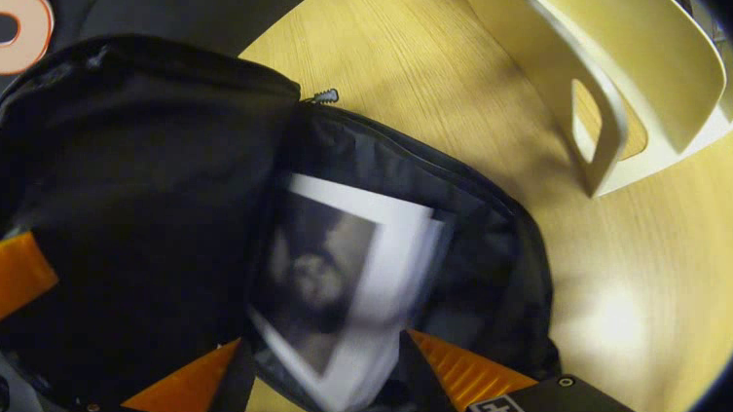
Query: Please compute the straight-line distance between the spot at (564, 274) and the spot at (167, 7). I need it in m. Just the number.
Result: 0.609
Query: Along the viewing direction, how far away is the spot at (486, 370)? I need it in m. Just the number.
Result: 0.100
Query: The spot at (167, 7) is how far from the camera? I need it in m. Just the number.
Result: 0.320
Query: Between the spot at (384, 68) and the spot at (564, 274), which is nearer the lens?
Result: spot at (564, 274)
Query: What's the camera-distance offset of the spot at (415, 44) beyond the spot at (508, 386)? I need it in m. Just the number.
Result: 0.204
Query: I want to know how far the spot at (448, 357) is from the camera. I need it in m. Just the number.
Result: 0.115
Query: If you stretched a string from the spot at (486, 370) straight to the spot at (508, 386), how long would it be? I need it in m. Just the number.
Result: 0.017
